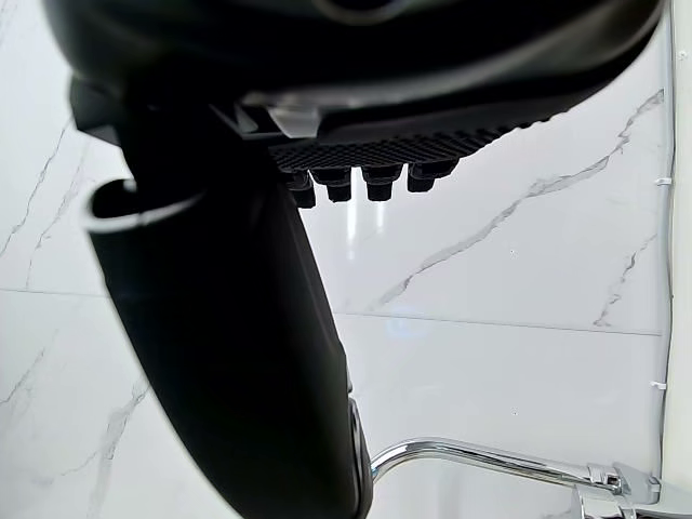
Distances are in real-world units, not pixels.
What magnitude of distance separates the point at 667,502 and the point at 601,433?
0.09m

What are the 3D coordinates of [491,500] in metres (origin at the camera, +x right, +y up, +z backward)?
(0.176, -0.295, -0.410)

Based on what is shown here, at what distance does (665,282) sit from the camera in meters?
0.33

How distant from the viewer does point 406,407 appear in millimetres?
452

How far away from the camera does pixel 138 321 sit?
4.8 cm

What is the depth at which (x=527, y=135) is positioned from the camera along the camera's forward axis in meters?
0.38

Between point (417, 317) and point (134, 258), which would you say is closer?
point (134, 258)

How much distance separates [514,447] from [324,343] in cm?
44.1

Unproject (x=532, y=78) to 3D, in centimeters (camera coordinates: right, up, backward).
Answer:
(2.6, 2.7, -4.8)

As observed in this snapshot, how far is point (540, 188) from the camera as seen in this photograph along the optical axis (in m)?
0.38

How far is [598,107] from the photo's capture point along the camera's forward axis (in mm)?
354

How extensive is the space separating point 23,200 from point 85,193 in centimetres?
25.0

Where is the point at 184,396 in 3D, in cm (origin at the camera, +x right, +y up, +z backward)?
(-2.7, -2.1, -5.3)

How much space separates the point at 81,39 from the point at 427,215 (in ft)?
1.37

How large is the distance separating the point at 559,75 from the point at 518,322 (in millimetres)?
396

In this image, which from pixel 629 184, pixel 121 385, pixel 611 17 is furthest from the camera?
pixel 121 385

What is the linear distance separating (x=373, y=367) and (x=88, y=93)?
462 mm

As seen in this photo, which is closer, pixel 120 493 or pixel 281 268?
pixel 281 268

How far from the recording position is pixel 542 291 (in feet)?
1.25

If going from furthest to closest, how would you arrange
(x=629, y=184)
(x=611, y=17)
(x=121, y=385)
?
(x=121, y=385) > (x=629, y=184) > (x=611, y=17)

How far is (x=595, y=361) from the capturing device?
36.1 centimetres

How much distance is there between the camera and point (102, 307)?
25.55 inches
